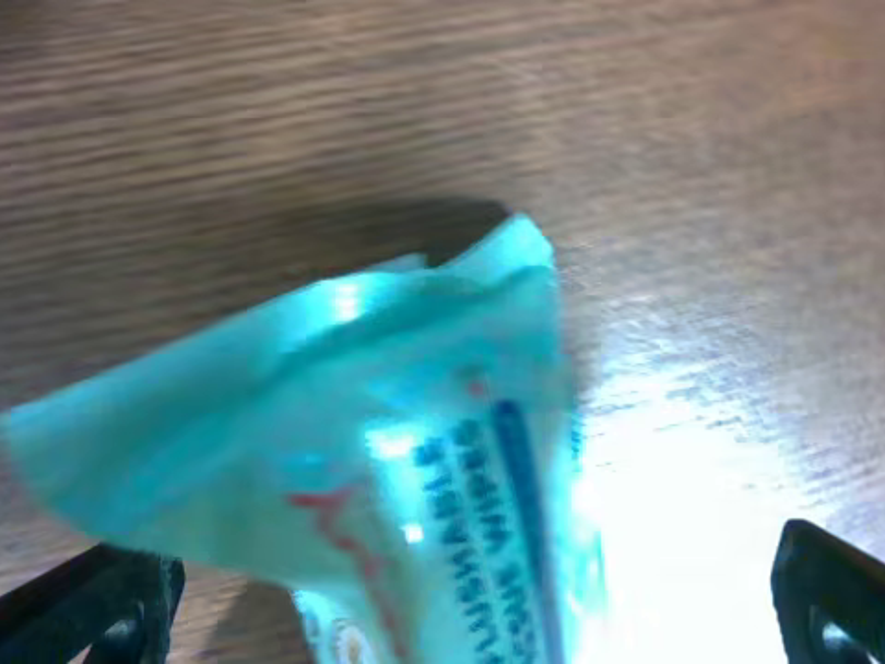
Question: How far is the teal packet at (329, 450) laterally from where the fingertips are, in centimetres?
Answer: left 1.7 centimetres

